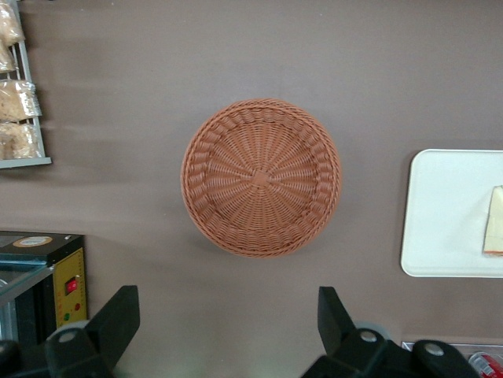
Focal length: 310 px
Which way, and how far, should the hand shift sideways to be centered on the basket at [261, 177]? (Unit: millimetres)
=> Right 30 millimetres.
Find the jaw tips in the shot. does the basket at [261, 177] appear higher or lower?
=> Higher.
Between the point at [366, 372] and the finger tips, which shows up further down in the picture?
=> The point at [366, 372].
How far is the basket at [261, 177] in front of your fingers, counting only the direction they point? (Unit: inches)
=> 17.3 inches.
